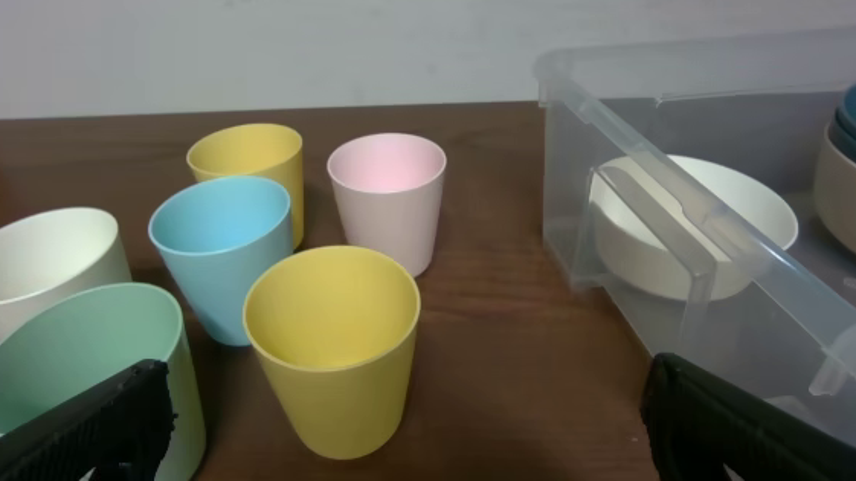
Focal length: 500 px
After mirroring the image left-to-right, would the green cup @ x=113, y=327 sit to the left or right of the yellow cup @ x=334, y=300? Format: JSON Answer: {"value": "right"}
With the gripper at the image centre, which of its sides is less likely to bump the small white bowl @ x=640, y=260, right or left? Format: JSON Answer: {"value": "left"}
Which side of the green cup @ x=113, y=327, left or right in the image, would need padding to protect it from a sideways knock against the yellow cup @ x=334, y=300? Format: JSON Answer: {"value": "right"}
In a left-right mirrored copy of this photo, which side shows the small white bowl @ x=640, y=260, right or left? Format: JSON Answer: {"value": "left"}
